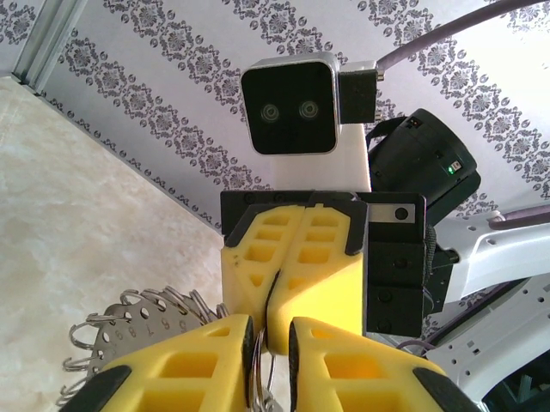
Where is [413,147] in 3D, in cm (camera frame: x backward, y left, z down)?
(-22.3, -9.6, -4.1)

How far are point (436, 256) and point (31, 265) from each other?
1.234ft

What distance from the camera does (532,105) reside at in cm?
58.8

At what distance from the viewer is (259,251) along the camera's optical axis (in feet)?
0.397

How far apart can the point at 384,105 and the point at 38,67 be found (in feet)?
2.051

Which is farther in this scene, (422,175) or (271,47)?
(271,47)

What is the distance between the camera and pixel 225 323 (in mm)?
84

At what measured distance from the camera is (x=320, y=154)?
0.526ft

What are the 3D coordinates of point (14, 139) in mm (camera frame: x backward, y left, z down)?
(-444, 339, -92)

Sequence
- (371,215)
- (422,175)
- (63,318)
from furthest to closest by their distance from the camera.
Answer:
(63,318) → (422,175) → (371,215)

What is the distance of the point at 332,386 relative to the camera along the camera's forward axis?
58 mm

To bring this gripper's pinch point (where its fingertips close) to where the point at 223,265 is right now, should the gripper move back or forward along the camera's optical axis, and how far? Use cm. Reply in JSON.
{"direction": "forward", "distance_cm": 2.5}

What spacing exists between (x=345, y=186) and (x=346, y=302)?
0.266 ft

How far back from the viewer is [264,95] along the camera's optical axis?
0.151 metres

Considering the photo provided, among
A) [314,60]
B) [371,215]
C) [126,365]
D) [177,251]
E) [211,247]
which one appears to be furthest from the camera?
[211,247]

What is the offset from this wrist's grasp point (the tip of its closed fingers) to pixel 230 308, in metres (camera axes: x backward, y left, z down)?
(-0.019, 0.014, -0.001)

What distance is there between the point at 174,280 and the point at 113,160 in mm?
247

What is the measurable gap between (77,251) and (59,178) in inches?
5.04

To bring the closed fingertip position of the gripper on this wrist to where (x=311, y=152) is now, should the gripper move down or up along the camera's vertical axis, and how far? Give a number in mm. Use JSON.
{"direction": "up", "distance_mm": 61}

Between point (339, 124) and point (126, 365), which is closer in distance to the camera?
point (126, 365)

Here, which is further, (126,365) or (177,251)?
(177,251)

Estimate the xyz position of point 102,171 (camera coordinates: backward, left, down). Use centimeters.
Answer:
(-52.4, 26.0, -5.9)

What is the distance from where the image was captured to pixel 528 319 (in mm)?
379

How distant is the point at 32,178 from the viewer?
16.34 inches

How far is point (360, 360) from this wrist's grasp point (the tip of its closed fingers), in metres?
0.029

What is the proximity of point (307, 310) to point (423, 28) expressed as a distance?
610 mm

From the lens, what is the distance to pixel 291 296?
0.096 metres
